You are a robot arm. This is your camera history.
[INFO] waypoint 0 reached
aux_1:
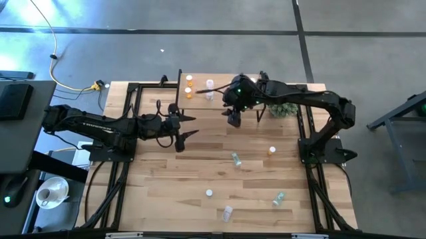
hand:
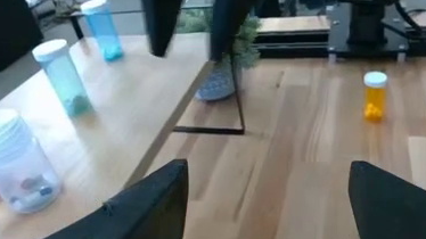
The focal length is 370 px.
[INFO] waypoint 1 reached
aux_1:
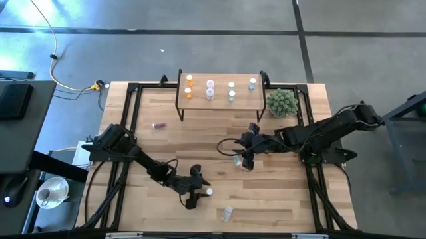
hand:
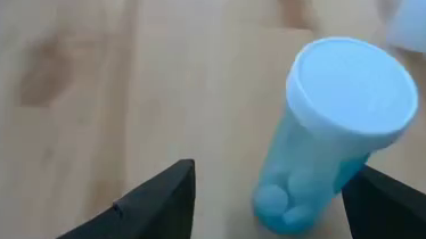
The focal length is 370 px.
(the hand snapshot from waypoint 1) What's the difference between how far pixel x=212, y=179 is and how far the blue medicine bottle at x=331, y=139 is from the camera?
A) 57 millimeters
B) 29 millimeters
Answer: A
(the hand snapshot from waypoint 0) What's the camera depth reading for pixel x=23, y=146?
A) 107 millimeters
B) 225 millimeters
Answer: B
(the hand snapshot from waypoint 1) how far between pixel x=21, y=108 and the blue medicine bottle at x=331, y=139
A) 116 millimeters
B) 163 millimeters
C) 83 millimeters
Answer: A
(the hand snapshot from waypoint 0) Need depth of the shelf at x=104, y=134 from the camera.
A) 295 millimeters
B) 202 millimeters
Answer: A
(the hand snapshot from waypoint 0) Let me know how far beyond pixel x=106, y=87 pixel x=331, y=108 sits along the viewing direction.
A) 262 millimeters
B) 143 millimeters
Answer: B
